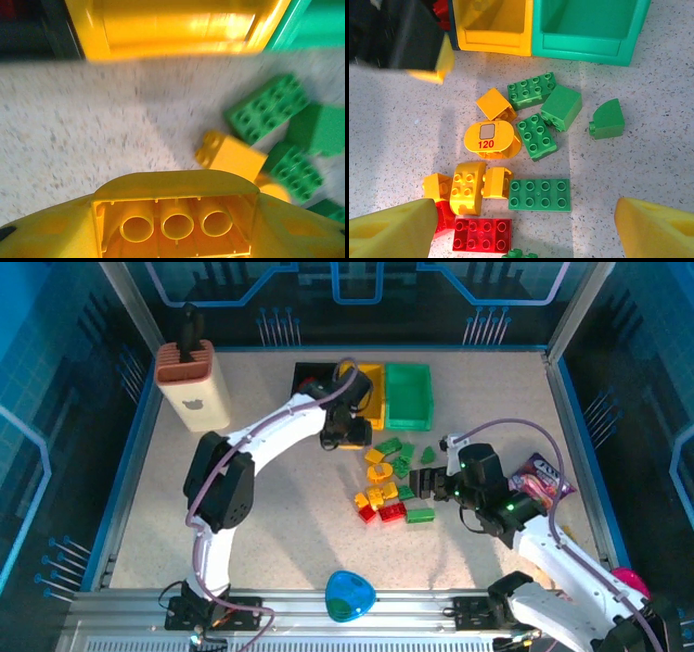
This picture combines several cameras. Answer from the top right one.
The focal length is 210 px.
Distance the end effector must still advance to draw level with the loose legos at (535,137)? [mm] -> 146mm.
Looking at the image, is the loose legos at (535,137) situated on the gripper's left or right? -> Right.
